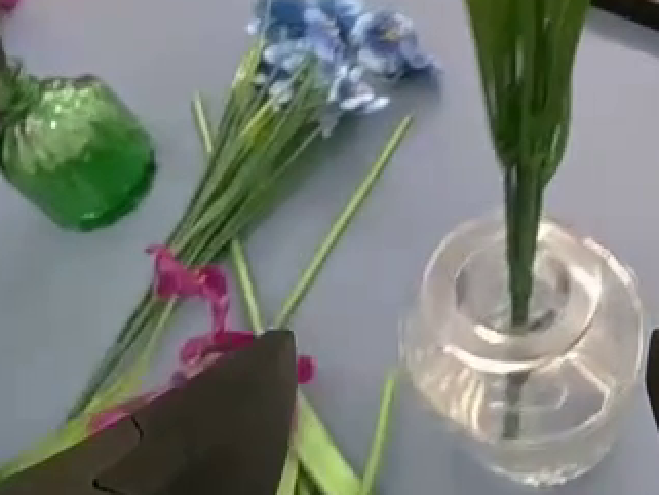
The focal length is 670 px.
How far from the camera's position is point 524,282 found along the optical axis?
0.156 metres

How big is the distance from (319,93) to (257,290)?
3.91 inches

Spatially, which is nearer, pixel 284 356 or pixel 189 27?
pixel 284 356

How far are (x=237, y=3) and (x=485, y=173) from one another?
0.220 meters

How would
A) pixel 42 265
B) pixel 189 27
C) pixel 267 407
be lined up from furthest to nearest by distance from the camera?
1. pixel 189 27
2. pixel 42 265
3. pixel 267 407

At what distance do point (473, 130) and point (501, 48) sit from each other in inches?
7.67

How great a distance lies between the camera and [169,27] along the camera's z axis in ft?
1.447

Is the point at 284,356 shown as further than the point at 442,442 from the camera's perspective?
No

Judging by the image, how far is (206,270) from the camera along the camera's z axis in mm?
319

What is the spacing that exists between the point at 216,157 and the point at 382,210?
85 mm

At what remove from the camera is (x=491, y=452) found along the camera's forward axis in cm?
21.4

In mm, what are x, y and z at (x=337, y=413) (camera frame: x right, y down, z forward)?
(4, 65, 264)

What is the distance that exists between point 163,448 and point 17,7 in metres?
0.527

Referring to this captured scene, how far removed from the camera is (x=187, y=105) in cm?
39.5

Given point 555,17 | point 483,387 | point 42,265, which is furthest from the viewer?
point 42,265

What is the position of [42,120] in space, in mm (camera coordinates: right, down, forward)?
(-132, -59, 331)

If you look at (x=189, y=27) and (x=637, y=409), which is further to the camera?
(x=189, y=27)

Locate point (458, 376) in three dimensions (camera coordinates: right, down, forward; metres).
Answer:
(0.036, 0.036, 0.180)

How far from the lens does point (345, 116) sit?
345mm

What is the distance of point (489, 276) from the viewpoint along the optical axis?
0.175 meters

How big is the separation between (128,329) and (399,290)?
128mm

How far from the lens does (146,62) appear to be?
16.89 inches

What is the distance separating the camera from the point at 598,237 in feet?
0.859
